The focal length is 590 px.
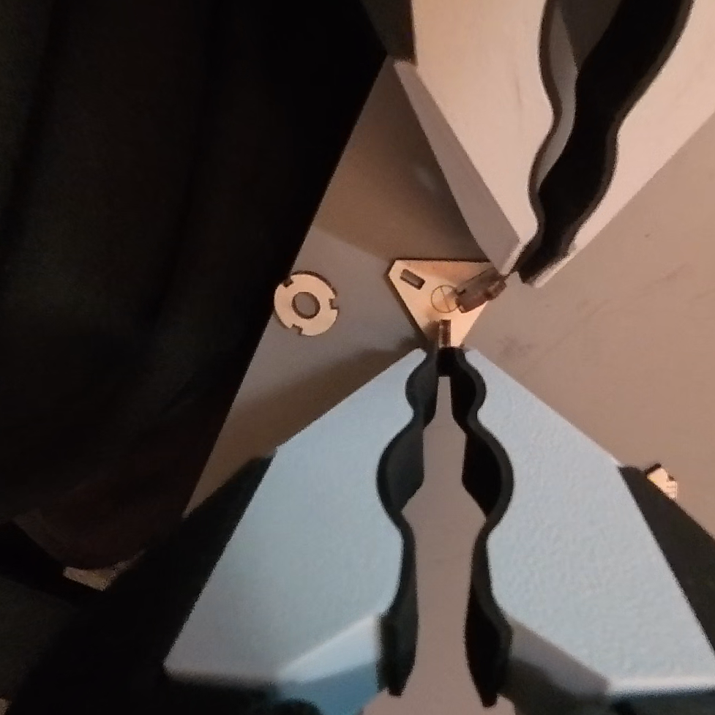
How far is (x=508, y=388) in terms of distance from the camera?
11.0 centimetres

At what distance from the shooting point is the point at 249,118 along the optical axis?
151 mm

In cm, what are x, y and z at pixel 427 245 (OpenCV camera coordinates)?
(1.9, -2.9, 15.5)

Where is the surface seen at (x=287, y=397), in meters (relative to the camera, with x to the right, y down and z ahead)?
(-0.020, 0.013, 0.182)

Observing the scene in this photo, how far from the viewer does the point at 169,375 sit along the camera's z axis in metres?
0.190

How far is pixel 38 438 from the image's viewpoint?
194 mm

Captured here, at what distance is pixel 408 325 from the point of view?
16.5 centimetres

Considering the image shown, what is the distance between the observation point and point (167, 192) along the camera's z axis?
0.526ft

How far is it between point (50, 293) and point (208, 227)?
42mm

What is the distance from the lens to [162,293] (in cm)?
17.6

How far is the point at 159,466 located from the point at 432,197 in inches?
7.46

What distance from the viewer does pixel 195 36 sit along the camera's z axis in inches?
5.60
